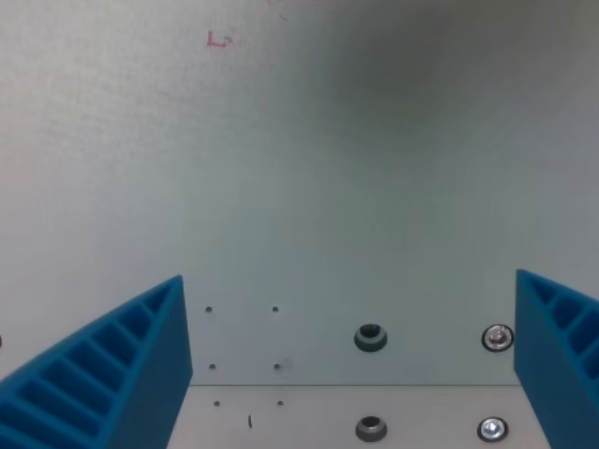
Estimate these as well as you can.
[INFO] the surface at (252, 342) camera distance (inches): 18
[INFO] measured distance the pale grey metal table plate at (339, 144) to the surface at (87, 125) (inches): 5
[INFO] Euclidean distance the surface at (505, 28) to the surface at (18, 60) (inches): 9
